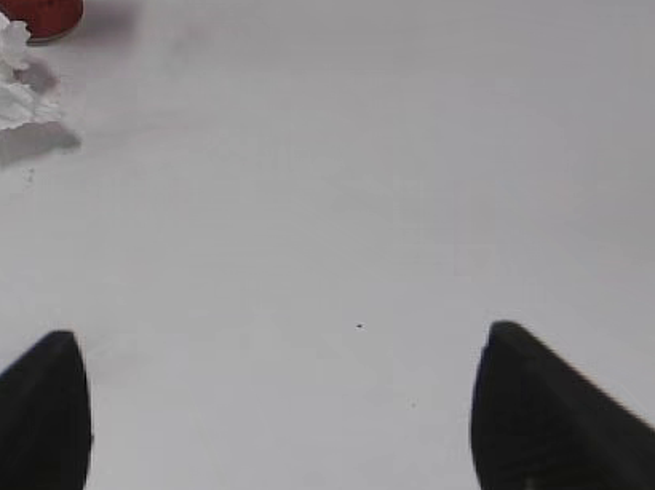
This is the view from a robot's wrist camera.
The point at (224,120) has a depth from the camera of 46.8 centimetres.
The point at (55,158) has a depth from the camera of 44.2 centimetres.
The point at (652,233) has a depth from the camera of 41.7 centimetres.
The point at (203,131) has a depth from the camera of 46.1 centimetres.
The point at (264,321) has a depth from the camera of 37.9 centimetres.
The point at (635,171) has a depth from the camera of 44.5 centimetres.
